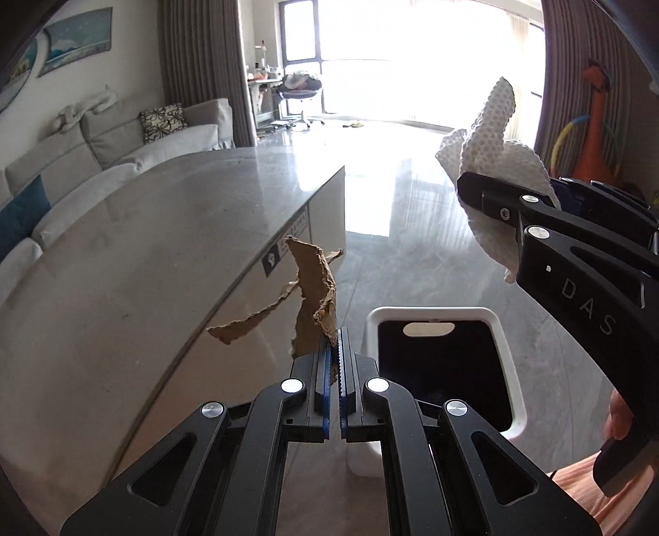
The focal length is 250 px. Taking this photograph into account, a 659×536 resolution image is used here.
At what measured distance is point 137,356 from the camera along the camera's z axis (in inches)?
5.91

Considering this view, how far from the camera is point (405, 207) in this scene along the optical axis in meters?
1.11

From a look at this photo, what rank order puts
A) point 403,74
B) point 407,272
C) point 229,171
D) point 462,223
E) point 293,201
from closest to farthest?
point 293,201
point 229,171
point 407,272
point 462,223
point 403,74

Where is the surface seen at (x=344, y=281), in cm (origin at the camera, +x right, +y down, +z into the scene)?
(3.9, 1.3, 76.2)

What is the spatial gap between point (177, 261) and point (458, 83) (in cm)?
368.6

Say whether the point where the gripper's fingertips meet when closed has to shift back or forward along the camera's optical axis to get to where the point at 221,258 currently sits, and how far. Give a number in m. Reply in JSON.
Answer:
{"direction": "forward", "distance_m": 0.103}

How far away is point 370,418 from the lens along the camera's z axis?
0.07 m

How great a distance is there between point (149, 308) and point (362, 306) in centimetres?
56.0

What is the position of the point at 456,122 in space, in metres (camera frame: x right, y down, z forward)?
(1.689, -2.083, 2.642)

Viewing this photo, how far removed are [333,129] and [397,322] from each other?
2.85m

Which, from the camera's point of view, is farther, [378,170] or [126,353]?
[378,170]

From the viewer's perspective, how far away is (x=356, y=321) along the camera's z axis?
0.65m

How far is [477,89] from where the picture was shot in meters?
2.21

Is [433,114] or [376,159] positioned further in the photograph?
[433,114]

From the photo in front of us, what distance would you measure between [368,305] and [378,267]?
0.16 meters

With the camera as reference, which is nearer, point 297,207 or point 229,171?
point 297,207

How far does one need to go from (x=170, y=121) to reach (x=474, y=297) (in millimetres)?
2204

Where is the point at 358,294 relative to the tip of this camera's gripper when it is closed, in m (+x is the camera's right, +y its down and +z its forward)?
(0.076, 0.015, 0.588)

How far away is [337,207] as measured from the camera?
1.525 ft

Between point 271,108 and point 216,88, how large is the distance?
164.6 centimetres

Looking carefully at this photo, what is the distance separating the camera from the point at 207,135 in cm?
142.2

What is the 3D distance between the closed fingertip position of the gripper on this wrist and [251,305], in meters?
0.15

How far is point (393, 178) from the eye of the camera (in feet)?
4.53

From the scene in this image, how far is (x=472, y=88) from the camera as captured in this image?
2227 mm

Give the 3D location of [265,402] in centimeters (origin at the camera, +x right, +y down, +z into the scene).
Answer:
(-2.0, 3.8, 6.9)

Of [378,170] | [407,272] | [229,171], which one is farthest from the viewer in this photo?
[378,170]

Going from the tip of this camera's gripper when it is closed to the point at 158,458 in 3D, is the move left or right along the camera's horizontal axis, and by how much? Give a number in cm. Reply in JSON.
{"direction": "left", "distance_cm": 4.4}
